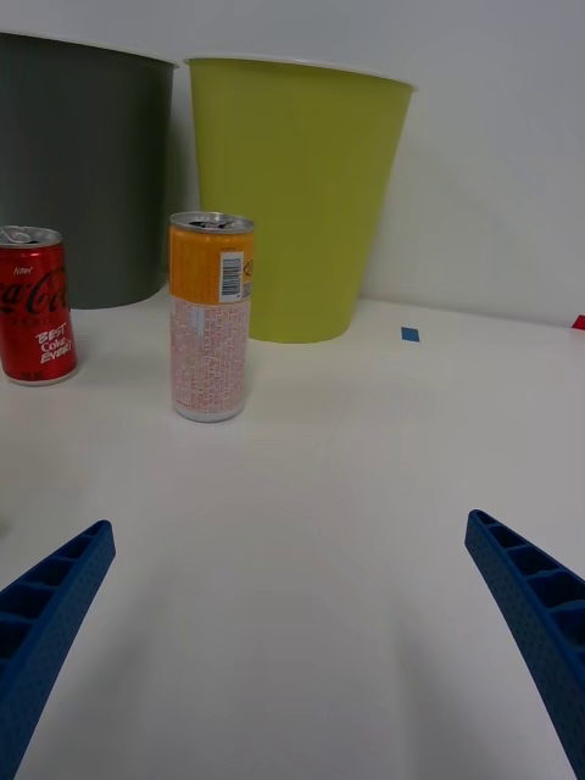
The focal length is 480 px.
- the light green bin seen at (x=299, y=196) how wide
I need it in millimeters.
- 172 millimeters
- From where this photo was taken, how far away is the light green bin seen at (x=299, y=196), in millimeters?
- 395 millimeters
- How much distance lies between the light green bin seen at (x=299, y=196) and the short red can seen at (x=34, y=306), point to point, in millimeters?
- 221 millimeters
